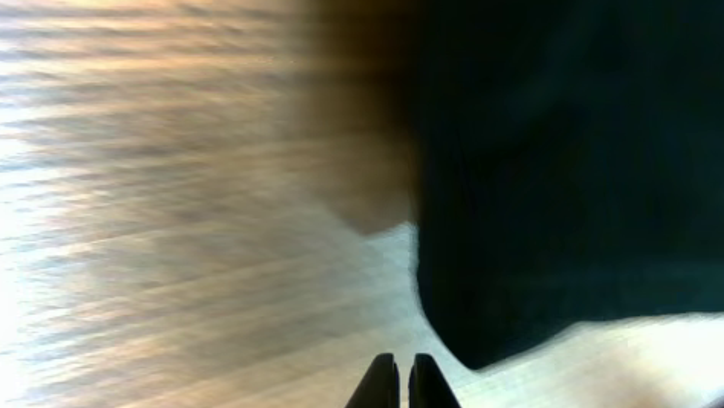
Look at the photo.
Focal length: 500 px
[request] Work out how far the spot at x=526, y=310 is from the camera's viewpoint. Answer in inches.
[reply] Close to 3.7 in.
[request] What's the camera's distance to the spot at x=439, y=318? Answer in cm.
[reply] The depth is 10.4 cm.
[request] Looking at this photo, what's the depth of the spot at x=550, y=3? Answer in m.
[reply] Depth: 0.080 m.
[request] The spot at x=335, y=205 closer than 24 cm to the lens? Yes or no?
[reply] Yes
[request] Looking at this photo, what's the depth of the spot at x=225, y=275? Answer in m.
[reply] Roughly 0.111 m from the viewpoint.
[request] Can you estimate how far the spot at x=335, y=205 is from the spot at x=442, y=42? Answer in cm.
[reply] 4.3 cm
